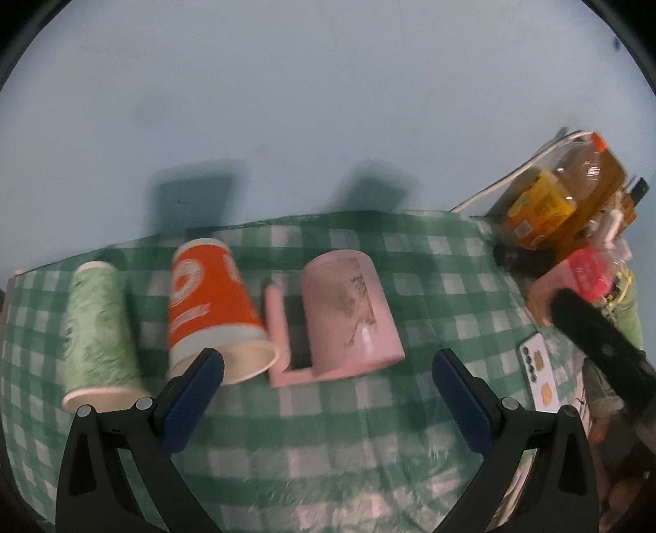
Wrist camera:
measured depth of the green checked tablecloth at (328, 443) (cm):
19.3
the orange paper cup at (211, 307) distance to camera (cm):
15.9
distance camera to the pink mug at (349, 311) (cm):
18.2
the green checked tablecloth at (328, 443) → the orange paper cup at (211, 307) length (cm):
15.7
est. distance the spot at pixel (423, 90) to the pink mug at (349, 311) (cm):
20.9
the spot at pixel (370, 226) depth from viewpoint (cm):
31.6
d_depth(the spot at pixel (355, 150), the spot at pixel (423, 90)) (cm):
5.8
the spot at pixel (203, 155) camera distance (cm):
18.9
